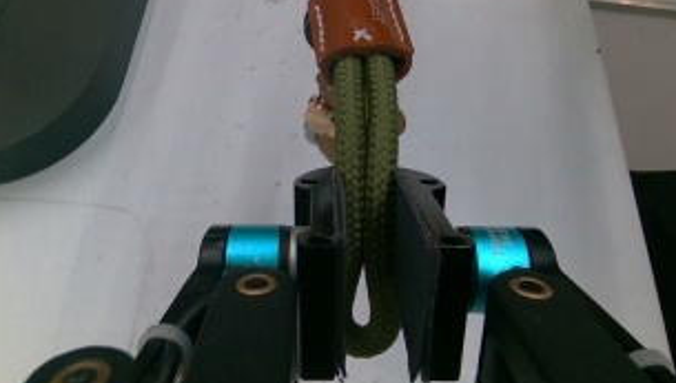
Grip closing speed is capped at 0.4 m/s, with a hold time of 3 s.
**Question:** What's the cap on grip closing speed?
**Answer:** 0.4 m/s

**Question:** What is the true 3D distance from point x=260, y=71 to the rust-brown leather sleeve at pixel x=360, y=25?
**Answer:** 212mm

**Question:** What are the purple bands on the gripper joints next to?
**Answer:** The bands are bright blue, not purple, and they sit next to the black gripper parts.

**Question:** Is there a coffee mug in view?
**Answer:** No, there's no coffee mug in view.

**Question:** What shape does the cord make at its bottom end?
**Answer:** A narrow U-shaped loop

